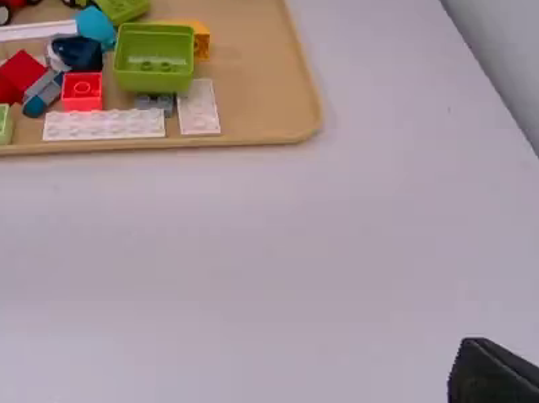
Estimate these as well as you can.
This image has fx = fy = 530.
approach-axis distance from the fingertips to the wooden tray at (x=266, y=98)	15.0 inches
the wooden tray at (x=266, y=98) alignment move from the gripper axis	Right 2.2 inches, down 2.7 inches
